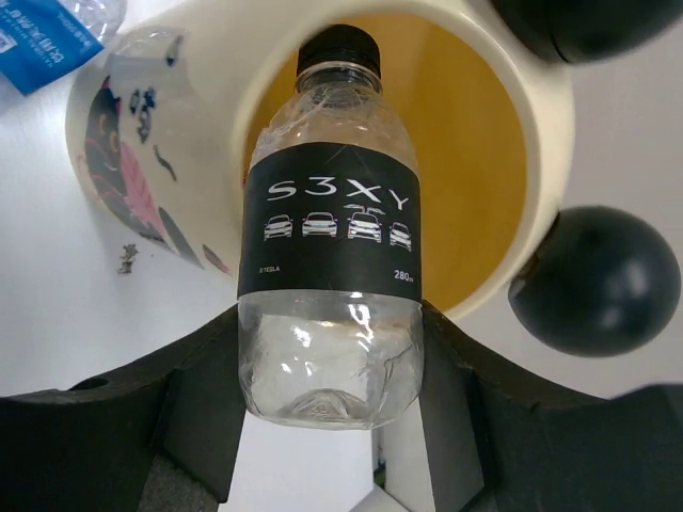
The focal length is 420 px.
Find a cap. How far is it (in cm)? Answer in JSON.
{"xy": [345, 43], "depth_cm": 14.7}
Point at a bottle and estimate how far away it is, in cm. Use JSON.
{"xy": [331, 290], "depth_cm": 10.8}
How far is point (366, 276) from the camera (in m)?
0.111
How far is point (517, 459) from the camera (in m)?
0.056
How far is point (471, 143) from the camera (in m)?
0.184
